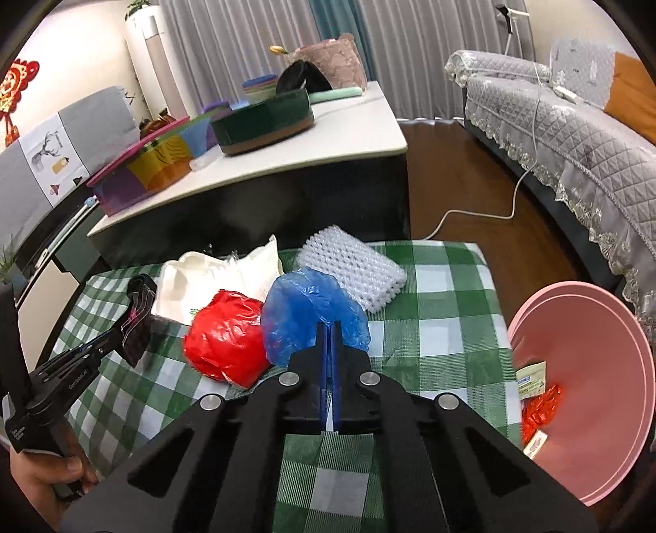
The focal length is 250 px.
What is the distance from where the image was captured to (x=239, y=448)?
0.155ft

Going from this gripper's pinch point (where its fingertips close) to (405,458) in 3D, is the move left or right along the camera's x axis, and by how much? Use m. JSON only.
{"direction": "right", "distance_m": 0.017}

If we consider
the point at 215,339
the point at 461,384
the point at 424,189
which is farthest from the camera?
the point at 424,189

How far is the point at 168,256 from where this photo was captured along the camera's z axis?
1.069ft

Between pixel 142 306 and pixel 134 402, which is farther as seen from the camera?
pixel 142 306

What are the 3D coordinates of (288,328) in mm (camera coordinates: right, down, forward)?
(-20, 31, 129)

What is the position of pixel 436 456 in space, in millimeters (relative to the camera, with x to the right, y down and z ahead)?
(30, 52, 51)

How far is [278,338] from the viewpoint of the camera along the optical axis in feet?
0.44

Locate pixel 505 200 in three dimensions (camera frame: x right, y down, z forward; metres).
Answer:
(0.647, -0.251, 0.727)

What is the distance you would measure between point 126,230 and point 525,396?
68.1 centimetres

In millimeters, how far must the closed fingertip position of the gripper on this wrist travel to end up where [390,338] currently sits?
68

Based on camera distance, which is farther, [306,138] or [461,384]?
[306,138]

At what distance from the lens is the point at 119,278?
14.03 inches

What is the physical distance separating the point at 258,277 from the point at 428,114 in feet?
6.66

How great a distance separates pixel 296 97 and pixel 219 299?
255 mm

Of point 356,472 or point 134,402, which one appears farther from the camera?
point 134,402

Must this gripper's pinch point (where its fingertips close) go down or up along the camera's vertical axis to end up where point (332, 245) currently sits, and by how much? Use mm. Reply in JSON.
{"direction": "up", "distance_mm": 57}

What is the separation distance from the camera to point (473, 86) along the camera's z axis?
0.88m

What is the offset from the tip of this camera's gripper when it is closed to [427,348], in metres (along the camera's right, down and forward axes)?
(0.070, 0.020, 0.035)

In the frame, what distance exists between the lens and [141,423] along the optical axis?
0.16 metres

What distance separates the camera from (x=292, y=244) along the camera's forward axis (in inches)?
10.75

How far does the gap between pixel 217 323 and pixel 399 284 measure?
0.477ft

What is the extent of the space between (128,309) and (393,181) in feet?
0.98

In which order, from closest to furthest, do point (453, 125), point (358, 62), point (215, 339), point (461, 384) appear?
1. point (461, 384)
2. point (215, 339)
3. point (358, 62)
4. point (453, 125)

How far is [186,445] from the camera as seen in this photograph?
4.7 centimetres

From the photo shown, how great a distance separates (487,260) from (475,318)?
514 mm

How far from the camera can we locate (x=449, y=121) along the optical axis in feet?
5.13
